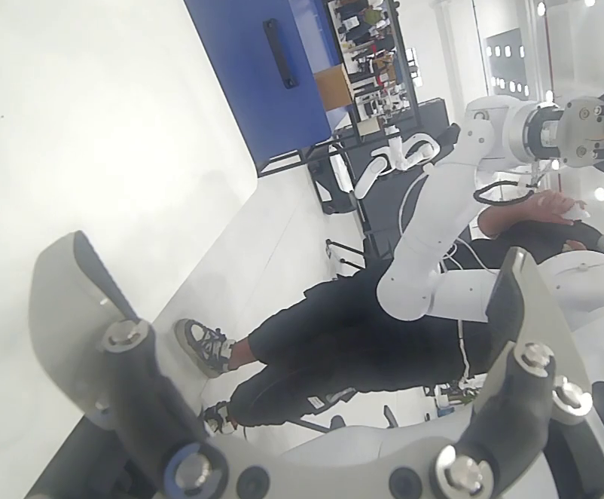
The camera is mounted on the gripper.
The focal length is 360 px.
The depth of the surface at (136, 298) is 0.391 metres.
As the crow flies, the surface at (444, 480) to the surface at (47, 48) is 0.461 metres.
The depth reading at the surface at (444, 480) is 0.056 metres.
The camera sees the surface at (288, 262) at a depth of 2.615 metres.
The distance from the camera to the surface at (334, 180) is 3.688 metres.
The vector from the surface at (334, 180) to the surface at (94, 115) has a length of 3.394 metres.
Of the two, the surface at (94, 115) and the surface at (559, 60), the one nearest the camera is the surface at (94, 115).
